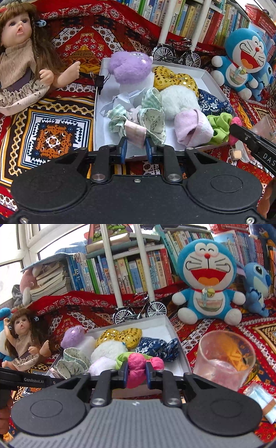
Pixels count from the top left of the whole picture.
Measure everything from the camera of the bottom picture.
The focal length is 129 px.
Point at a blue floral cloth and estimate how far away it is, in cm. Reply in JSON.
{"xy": [157, 348], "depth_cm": 23.5}
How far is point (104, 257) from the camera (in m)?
0.381
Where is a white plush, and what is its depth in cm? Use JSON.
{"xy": [108, 350], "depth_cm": 25.0}
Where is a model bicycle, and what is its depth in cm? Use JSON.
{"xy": [138, 312], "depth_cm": 41.7}
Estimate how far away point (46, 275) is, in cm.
38.4
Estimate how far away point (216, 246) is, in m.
0.217
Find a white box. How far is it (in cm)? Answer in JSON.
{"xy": [170, 327], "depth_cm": 31.2}
